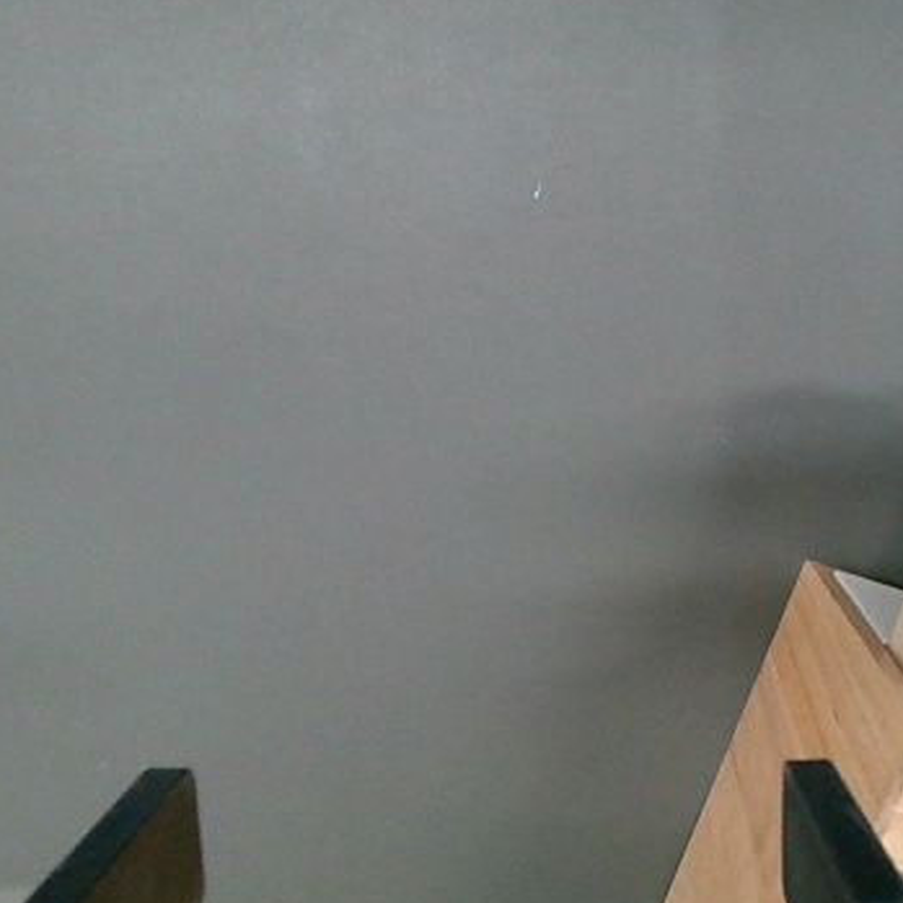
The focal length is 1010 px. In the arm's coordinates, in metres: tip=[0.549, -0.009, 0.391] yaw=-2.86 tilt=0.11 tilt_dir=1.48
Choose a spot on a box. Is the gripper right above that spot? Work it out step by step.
Box: at (749, 855)
Where the gripper would land: (568, 427)
Gap right in the image ≈ 0.089 m
Gap up in the image ≈ -0.206 m
Image right, in the arm's axes = (cos(yaw), sin(yaw)) = (cos(-2.86), sin(-2.86)) = (-0.961, -0.278)
Image up, in the arm's axes = (-sin(yaw), cos(yaw)) = (0.278, -0.961)
Move = gap right × image right + gap up × image up = 0.089 × (-0.961, -0.278) + (-0.206) × (0.278, -0.961) = (-0.143, 0.173) m
New position = tip + move = (0.549, -0.009) + (-0.143, 0.173) = (0.406, 0.164) m
Distance to move = √((-0.143)² + 0.173²) = 0.224 m
Lined up (within 0.02 m)? 0.224 ≥ 0.02, so no
